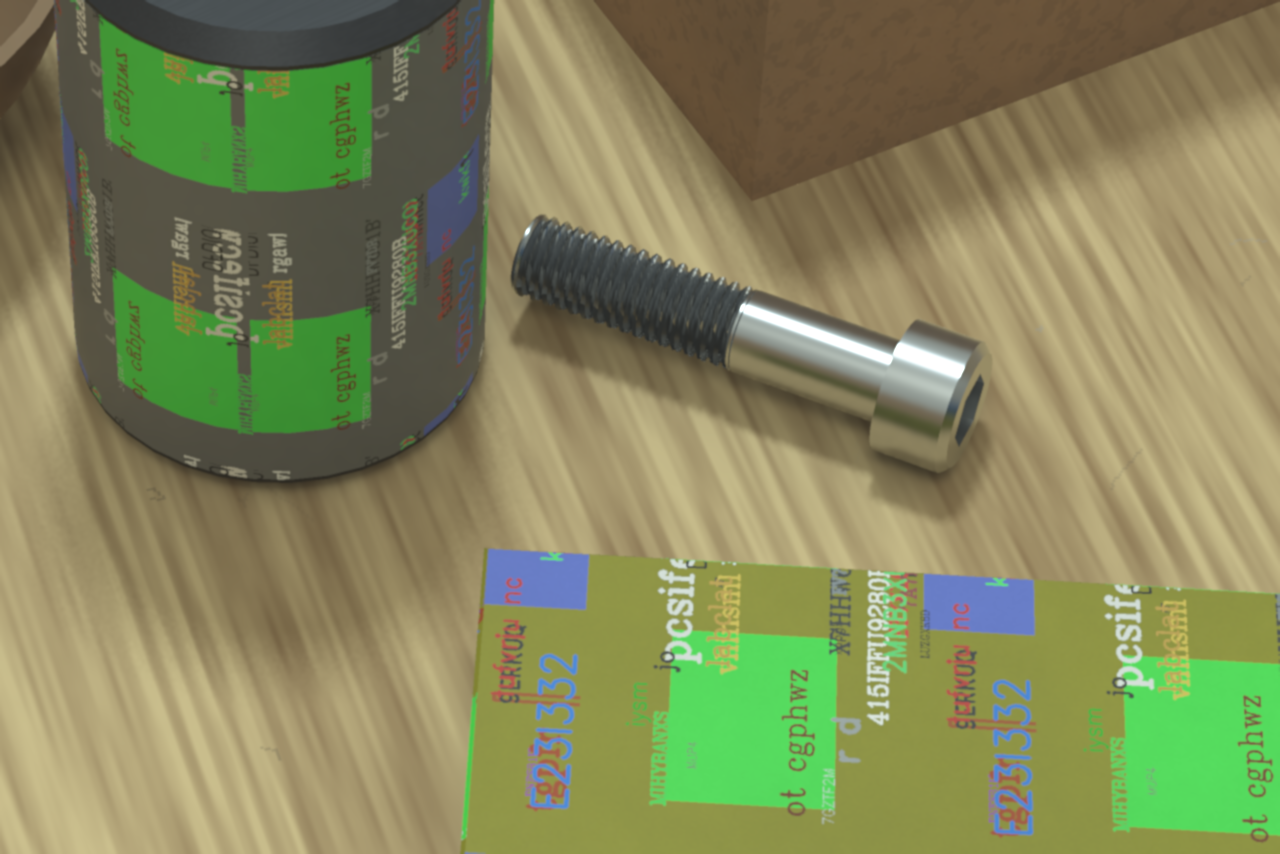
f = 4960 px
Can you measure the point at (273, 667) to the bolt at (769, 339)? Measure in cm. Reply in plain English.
About 10.8 centimetres apart.
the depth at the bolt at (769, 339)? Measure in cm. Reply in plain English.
88.3 centimetres, roughly.
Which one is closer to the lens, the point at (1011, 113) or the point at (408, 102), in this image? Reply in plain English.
I'd say the point at (408, 102).
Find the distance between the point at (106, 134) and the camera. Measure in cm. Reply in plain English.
About 82.6 centimetres.
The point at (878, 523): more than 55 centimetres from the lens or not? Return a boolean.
True
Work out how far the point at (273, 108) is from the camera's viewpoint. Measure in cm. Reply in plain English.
80.5 centimetres.
